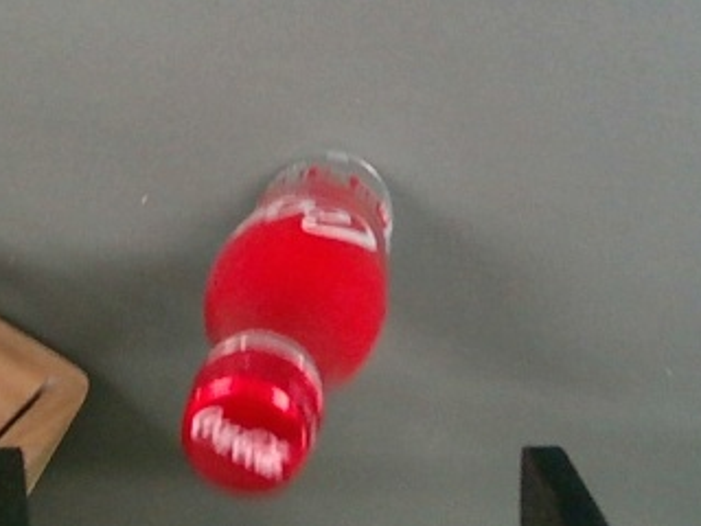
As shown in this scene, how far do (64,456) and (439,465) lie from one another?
167mm

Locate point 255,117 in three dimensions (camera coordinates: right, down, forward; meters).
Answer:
(-0.038, -0.059, 0.335)

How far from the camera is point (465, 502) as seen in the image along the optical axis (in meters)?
0.384

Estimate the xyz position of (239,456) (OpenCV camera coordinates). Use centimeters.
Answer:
(-2.2, 3.8, 16.9)

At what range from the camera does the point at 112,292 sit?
36.1 centimetres

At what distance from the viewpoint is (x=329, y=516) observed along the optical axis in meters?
0.389

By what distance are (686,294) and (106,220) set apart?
9.49 inches

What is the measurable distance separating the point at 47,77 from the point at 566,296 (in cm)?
23.0

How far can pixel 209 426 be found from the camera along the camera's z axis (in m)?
0.169

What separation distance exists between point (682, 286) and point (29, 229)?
0.892 ft

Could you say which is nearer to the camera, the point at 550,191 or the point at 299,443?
the point at 299,443

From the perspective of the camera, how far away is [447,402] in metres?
0.370

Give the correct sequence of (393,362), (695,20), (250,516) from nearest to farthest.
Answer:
(695,20), (393,362), (250,516)

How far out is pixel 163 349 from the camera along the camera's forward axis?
36.8cm

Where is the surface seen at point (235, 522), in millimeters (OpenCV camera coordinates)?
(-52, 116, 392)

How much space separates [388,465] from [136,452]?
112 millimetres

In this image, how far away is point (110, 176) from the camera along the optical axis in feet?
1.132

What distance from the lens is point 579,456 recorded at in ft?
1.231

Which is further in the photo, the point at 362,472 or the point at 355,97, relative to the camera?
the point at 362,472

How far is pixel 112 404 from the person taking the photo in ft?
1.237

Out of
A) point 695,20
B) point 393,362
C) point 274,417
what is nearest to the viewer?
point 274,417

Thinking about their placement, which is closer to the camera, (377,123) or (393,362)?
(377,123)

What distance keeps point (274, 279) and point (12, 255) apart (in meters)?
0.186
